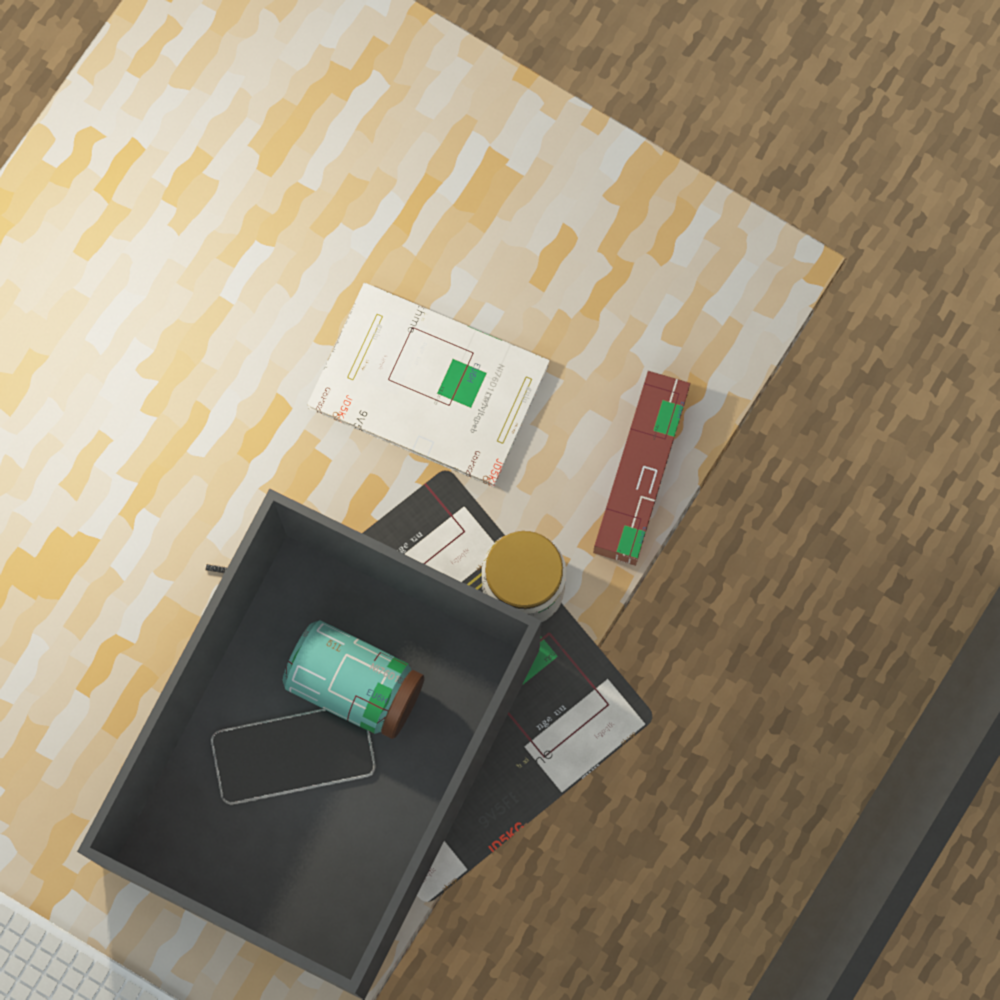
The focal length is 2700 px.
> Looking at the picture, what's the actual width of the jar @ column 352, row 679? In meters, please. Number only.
0.08
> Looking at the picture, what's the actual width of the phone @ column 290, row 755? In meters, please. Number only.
0.08
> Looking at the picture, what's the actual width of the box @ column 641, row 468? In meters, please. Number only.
0.05
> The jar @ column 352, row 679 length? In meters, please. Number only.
0.13
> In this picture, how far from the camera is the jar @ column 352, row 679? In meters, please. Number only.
2.71
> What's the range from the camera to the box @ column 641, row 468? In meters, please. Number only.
2.81
